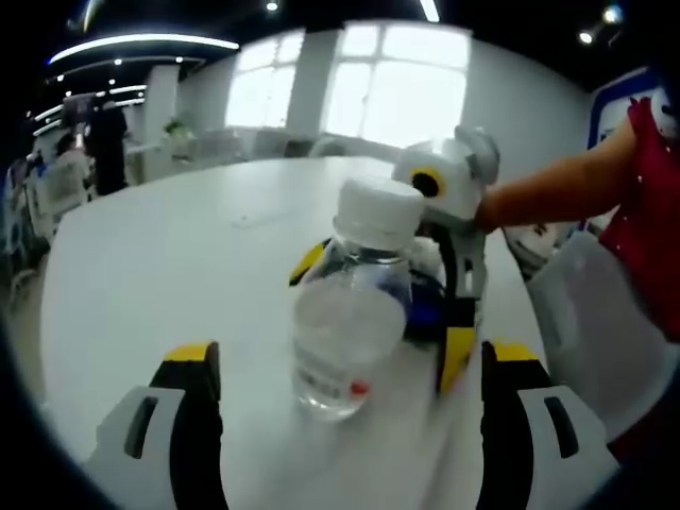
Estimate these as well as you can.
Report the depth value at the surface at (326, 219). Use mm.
509 mm.
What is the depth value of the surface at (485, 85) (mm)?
1662 mm.
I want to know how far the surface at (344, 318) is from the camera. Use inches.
3 in.
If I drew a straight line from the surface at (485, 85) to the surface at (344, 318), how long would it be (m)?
2.86 m.
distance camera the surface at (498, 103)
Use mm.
1676 mm.
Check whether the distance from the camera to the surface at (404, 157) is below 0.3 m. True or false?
True.
